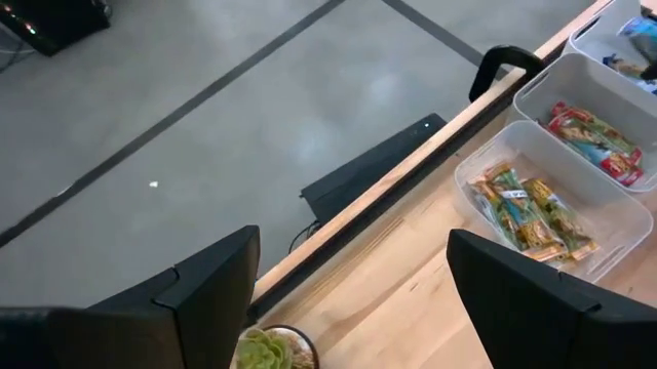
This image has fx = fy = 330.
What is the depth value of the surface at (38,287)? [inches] 59.9 in
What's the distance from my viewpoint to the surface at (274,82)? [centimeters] 177.2 cm
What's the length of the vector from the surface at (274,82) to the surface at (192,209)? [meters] 0.781 m
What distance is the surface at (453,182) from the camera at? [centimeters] 51.8 cm
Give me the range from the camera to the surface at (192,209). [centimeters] 155.8 cm
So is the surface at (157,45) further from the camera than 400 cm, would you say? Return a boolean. False
